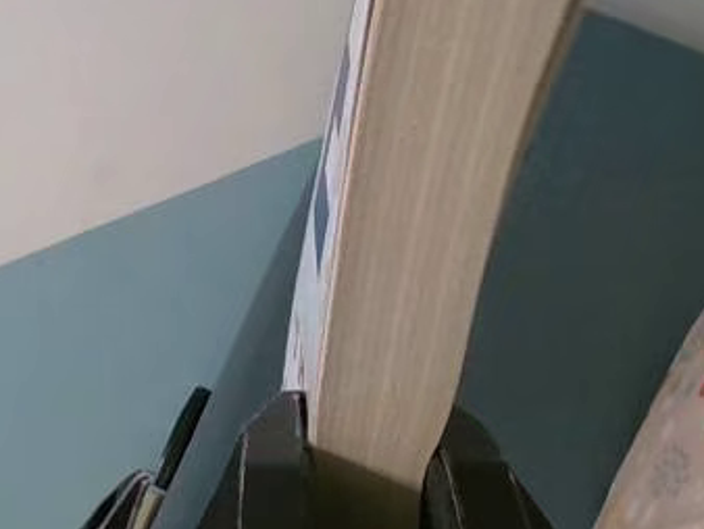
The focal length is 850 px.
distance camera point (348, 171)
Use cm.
I'd say 7.3 cm.
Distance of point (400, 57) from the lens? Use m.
The depth is 0.070 m.
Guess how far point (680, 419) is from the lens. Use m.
That's 0.732 m.
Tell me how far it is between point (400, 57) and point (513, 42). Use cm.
They're about 0.9 cm apart.
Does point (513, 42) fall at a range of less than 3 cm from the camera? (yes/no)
No.
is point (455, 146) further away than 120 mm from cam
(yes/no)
No.
